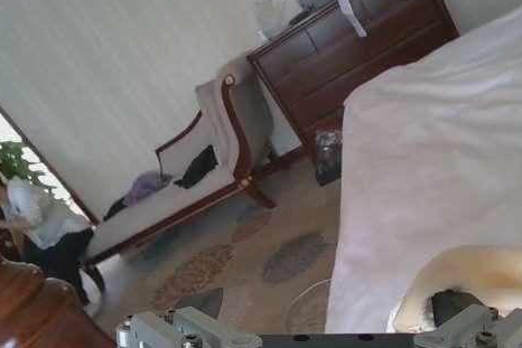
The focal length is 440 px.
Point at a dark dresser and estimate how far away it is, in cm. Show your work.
Position in the image: (310, 66)
Edge pixels: (280, 105), (443, 0)
Size in the image = √((443 − 280)² + (105 − 0)²) = 194 px
Actual size ≈ 114.3 cm
Distance from the camera = focal length × actual size ÷ size in the image = 440 × 114.3 ÷ 194 = 259.2 cm
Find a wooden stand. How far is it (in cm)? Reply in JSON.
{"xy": [24, 326], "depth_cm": 34.5}
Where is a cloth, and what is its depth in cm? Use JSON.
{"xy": [54, 219], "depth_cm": 314.2}
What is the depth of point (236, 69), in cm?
261.8
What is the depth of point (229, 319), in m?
1.951
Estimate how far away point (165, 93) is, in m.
3.432
